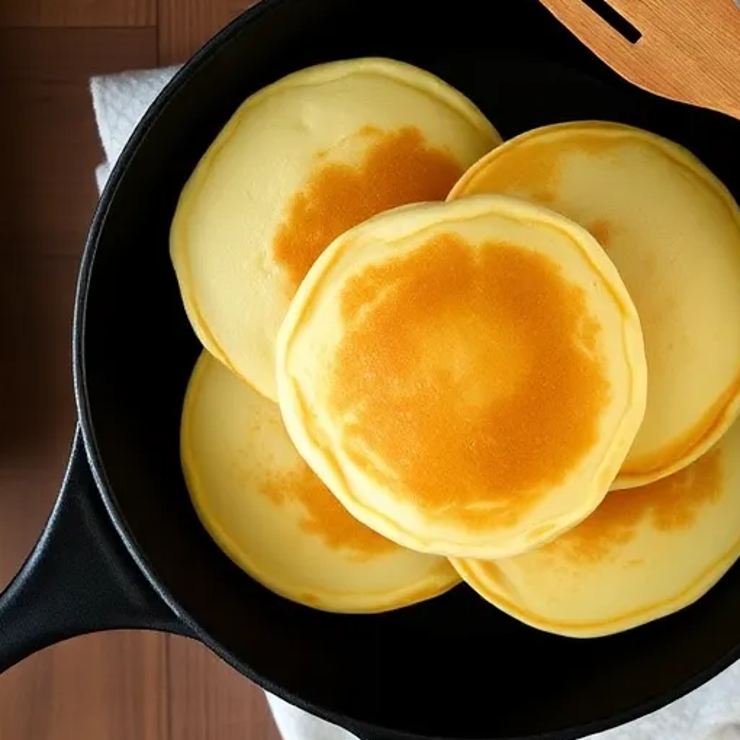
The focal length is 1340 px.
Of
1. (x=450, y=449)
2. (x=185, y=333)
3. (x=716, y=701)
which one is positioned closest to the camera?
(x=450, y=449)

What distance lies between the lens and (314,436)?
419 millimetres

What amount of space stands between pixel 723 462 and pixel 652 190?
10 centimetres

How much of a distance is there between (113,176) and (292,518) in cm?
14

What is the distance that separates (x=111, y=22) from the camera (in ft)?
2.07

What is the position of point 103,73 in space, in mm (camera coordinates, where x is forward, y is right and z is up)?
(632, -127, 142)

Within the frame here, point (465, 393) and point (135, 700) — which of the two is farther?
point (135, 700)

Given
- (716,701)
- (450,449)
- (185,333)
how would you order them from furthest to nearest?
(716,701)
(185,333)
(450,449)

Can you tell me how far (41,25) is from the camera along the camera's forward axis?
63 centimetres

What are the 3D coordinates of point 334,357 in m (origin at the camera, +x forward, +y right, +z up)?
(0.42, -0.01, 0.00)

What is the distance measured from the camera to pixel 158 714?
0.65 meters

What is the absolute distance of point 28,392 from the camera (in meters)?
0.63

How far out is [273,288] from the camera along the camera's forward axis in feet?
1.50

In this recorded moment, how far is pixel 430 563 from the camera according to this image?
0.48 m

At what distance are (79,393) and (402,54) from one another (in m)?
0.19

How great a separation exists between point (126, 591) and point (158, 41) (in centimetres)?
31

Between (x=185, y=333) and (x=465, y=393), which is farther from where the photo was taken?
(x=185, y=333)

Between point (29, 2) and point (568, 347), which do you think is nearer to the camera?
point (568, 347)

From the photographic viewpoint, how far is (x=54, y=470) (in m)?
0.63

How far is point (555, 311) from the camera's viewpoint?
0.42 meters

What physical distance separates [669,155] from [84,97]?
294mm

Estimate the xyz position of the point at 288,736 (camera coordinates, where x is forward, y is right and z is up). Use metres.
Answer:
(0.61, -0.04, -0.17)

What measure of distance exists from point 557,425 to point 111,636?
1.03 feet
